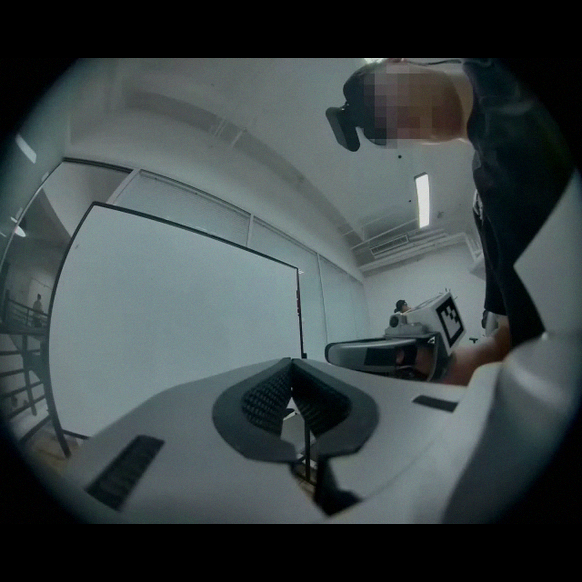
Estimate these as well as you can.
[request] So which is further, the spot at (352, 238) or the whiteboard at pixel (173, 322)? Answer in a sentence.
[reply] Comparing the whiteboard at pixel (173, 322) and the spot at (352, 238), the more distant object is the spot at (352, 238).
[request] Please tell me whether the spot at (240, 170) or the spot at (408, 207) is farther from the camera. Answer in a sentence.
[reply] Measured from the camera, the farther of the spot at (240, 170) and the spot at (408, 207) is the spot at (408, 207).
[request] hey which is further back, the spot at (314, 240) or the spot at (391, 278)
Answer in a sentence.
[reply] In this photo, of the spot at (314, 240) and the spot at (391, 278), the more distant one is the spot at (391, 278).
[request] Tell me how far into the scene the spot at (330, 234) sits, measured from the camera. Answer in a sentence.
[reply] Seen from the camera, the spot at (330, 234) lies at a depth of 2.63 metres.
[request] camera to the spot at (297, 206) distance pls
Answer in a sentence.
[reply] The distance between the camera and the spot at (297, 206) comes out to 1.97 metres.
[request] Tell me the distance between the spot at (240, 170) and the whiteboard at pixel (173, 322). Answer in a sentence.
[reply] The Euclidean distance from the spot at (240, 170) to the whiteboard at pixel (173, 322) measures 1.81 metres.
